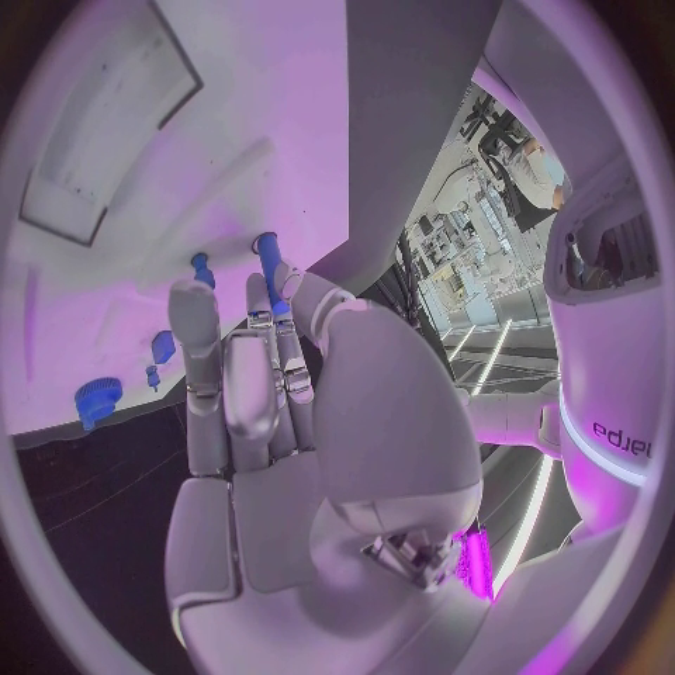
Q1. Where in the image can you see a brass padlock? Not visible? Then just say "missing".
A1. missing

Q2. What is the depth value of the small blue peg @ (269, 262) in meters? Roughly is fine. Not visible? Then just say "missing".
A2. 0.13 m

